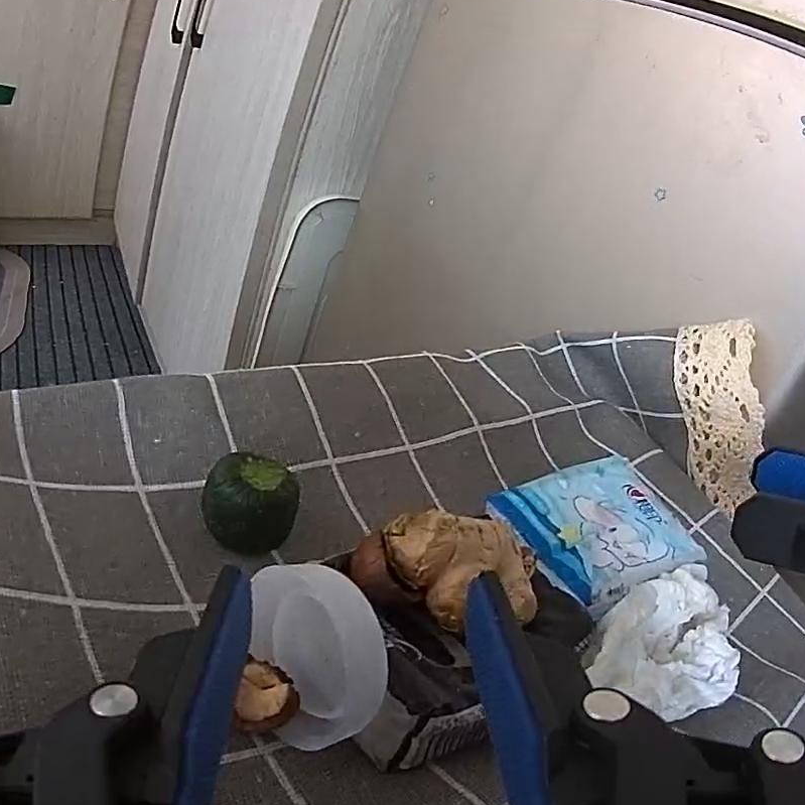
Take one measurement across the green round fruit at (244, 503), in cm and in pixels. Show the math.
True size ≈ 2.5 cm
Opposite edges: (203, 492), (295, 518)
Size in pixels = √((295 - 203)² + (518 - 492)²) = 96 px
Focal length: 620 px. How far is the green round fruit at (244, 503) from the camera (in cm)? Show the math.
Depth = focal length × true size / size in pixels = 620 × 2.5 / 96 = 16.1 cm
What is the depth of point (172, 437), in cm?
18.0
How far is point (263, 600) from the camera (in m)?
0.13
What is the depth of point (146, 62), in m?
1.06
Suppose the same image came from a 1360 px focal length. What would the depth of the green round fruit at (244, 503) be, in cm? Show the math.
Depth = focal length × true size / size in pixels = 1360 × 2.5 / 96 = 35.4 cm
